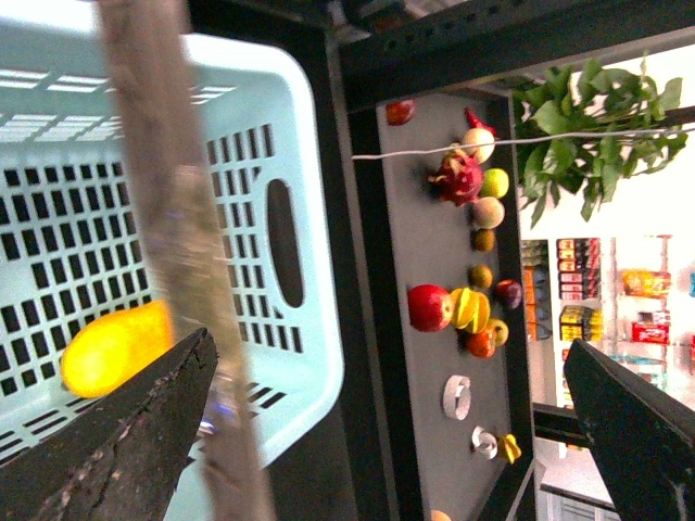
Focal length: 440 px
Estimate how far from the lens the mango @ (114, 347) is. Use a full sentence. The distance from the camera to the mango @ (114, 347) is 36.4 cm.
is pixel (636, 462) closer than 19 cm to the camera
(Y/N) Y
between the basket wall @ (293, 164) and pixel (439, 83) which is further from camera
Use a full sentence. Between the basket wall @ (293, 164) and pixel (439, 83), the one lying at greater depth is pixel (439, 83).
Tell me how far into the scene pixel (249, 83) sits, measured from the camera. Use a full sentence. Pixel (249, 83) appears at a camera distance of 33.5 cm.
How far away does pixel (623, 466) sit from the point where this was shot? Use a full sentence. The camera is separated from pixel (623, 466) by 8.1 cm.
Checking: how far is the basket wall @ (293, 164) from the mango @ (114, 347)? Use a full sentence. Taking depth into account, the basket wall @ (293, 164) and the mango @ (114, 347) are 21.6 cm apart.
